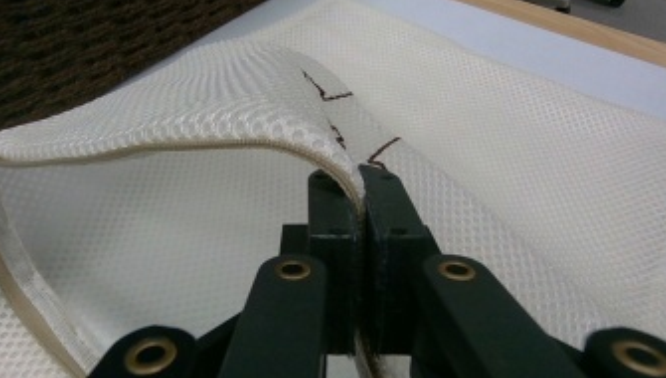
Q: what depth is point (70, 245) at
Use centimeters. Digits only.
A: 18.9
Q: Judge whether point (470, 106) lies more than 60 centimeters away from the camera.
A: No.
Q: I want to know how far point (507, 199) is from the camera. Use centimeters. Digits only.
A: 23.3
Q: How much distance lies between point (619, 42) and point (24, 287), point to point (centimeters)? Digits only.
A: 47.1
